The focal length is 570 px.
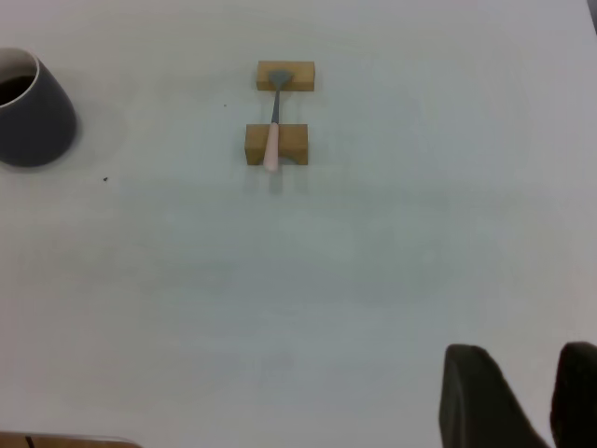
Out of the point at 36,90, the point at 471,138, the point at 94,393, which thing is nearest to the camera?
the point at 94,393

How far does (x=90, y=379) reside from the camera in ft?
1.53

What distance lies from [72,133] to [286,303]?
0.29 metres

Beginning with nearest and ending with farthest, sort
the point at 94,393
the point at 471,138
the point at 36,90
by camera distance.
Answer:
the point at 94,393 < the point at 36,90 < the point at 471,138

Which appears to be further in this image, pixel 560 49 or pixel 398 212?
pixel 560 49

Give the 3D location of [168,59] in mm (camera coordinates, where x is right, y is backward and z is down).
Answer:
(-142, -644, -192)

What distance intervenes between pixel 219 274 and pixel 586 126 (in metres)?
0.40

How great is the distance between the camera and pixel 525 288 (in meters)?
0.49

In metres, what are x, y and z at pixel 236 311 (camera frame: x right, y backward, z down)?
(-0.050, -0.492, 0.072)

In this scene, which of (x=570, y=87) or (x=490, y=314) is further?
(x=570, y=87)

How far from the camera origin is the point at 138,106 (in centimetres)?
61.1

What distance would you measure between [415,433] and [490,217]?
21.0cm

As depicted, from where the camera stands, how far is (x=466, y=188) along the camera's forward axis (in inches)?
21.51

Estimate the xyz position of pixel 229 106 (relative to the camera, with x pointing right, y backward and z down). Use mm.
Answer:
(-68, -607, -130)

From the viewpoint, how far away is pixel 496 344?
0.47 m

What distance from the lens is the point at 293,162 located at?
568 millimetres

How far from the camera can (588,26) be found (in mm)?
647

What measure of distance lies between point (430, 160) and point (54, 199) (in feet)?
1.22

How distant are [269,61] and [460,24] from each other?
0.734ft

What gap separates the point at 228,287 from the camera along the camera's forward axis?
504 millimetres

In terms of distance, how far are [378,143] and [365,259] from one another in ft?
0.44

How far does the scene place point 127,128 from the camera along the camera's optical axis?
0.60m

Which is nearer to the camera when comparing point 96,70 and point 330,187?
point 330,187
